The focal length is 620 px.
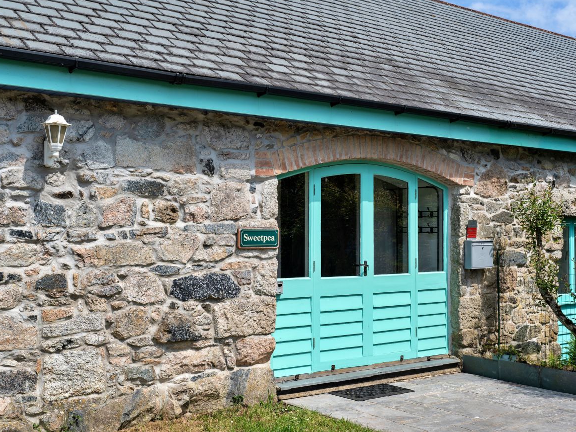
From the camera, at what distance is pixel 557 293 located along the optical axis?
8.62m

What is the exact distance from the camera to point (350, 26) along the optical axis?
352 inches

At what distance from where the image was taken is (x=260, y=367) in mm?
6118

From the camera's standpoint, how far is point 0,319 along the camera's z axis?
15.8ft

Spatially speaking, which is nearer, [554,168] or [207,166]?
[207,166]

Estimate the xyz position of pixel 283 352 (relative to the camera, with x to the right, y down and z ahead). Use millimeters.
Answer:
(-47, 1429, 6498)

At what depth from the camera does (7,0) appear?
552cm

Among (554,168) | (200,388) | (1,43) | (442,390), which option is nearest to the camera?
(1,43)

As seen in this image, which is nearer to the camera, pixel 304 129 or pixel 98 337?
pixel 98 337

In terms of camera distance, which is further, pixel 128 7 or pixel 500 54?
pixel 500 54

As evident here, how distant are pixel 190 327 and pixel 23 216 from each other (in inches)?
68.7

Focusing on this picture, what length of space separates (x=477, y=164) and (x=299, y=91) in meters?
3.01

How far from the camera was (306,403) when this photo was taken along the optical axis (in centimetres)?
621

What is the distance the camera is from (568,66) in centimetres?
1166

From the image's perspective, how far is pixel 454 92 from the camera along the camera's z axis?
800 cm

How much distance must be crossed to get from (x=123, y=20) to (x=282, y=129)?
1.87 meters

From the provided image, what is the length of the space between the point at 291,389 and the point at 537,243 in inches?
136

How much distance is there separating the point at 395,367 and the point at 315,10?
16.7ft

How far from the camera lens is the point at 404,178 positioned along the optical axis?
296 inches

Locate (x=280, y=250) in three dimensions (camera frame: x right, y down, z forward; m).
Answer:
(-0.08, 0.36, 6.54)

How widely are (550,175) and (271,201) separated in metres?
4.51

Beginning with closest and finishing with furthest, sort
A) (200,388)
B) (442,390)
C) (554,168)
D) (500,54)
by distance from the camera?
(200,388) → (442,390) → (554,168) → (500,54)

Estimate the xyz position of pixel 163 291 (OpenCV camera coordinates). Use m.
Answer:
(-1.12, 0.68, 5.59)
